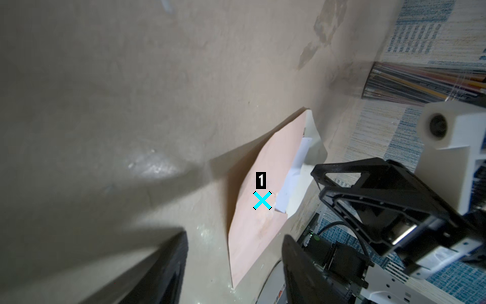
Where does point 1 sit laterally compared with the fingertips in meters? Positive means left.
-0.029
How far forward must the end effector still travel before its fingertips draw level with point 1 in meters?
0.060
